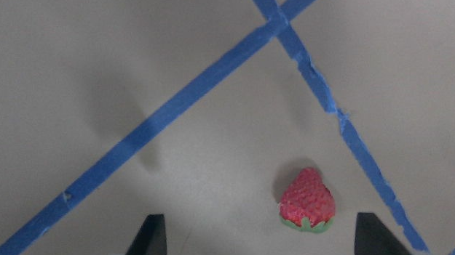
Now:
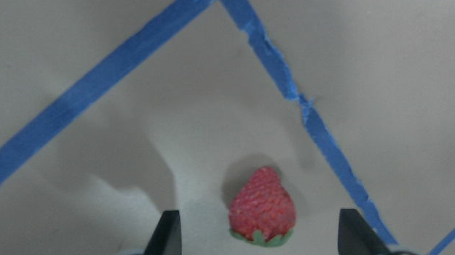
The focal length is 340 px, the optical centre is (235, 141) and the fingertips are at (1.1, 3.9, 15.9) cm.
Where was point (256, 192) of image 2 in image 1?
[303, 187]
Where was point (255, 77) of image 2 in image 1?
[302, 95]
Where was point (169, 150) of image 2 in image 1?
[232, 153]
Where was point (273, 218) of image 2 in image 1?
[318, 208]
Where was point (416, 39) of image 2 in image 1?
[433, 63]
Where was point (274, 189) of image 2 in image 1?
[318, 185]
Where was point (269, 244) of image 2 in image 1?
[314, 229]
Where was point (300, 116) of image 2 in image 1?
[338, 127]
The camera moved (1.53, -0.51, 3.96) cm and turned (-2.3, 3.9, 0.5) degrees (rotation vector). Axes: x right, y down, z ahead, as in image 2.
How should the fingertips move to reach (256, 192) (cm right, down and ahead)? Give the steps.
Match in image 1: (303, 187)
Lens distortion: small
Without the rotation = (303, 187) rotated by (2.3, -3.9, -0.5) degrees = (279, 172)
Shift in x = 279 - 256 = 23 px
Pixels from centre = 279 - 235 = 44 px
Depth = (focal length · move right - pixels from centre · move ahead) / shift = (340 · 1.53 - 44 · 3.96) / 23 = (520.2 - 174.24) / 23 = 345.96 / 23 = 15.0 cm
Right of the camera = (x - centre x) · depth / focal length = (256 - 235) · 15.0 / 340 = 0.9 cm
Down from the camera = (y - centre y) · depth / focal length = (192 - 141) · 15.0 / 340 = 2.2 cm
From the fingertips = (right, down, depth) - fingertips = (0.9, 2.2, 15.0) - (1.1, 3.9, 15.9) = (-0.2, -1.7, -0.9) cm
Between the fingers? maybe
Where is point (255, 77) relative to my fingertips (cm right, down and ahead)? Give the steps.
Match in image 1: (302, 95)
Lens distortion: small
Without the rotation = (302, 95) rotated by (2.3, -3.9, -0.5) degrees = (278, 81)
Shift in x = 278 - 255 = 23 px
Pixels from centre = 278 - 235 = 43 px
Depth = (focal length · move right - pixels from centre · move ahead) / shift = (340 · 1.53 - 43 · 3.96) / 23 = (520.2 - 170.28) / 23 = 349.92 / 23 = 15.2 cm
Right of the camera = (x - centre x) · depth / focal length = (255 - 235) · 15.2 / 340 = 0.9 cm
Down from the camera = (y - centre y) · depth / focal length = (77 - 141) · 15.2 / 340 = -2.9 cm
From the fingertips = (right, down, depth) - fingertips = (0.9, -2.9, 15.2) - (1.1, 3.9, 15.9) = (-0.2, -6.8, -0.7) cm
Between the fingers? no
